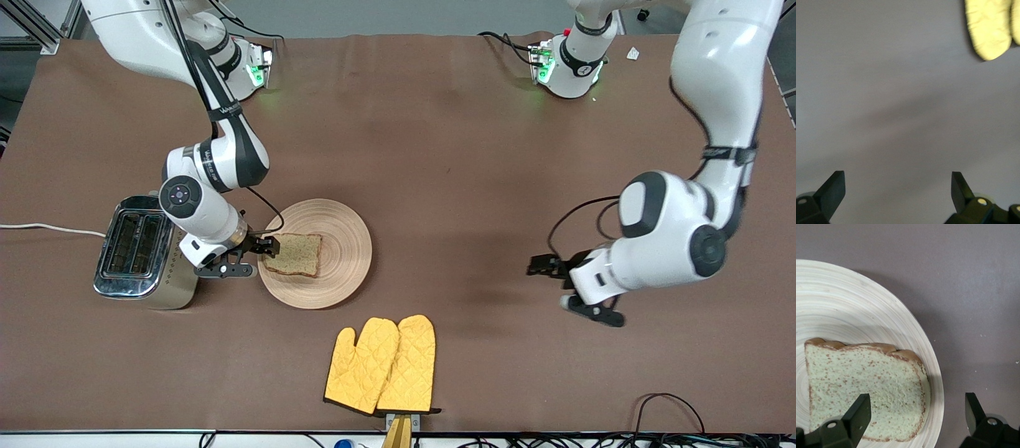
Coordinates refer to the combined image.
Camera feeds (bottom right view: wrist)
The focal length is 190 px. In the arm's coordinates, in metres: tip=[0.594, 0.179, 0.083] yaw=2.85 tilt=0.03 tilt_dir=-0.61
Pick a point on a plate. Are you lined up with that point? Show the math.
Plate: pixel (845, 308)
Where the gripper would land: (920, 384)
Gap right in the image ≈ -0.085 m
Gap up in the image ≈ 0.078 m
Image right, in the arm's axes = (cos(yaw), sin(yaw)) = (cos(2.85), sin(2.85)) = (-0.958, 0.287)
Image up, in the arm's axes = (-sin(yaw), cos(yaw)) = (-0.287, -0.958)
Move = gap right × image right + gap up × image up = -0.085 × (-0.958, 0.287) + 0.078 × (-0.287, -0.958) = (0.059, -0.099) m
Target = tip + move = (0.594, 0.179) + (0.059, -0.099) = (0.653, 0.080) m
Distance to move = √(0.059² + (-0.099)²) = 0.115 m
Lined up (within 0.02 m)? 0.115 ≥ 0.02, so no
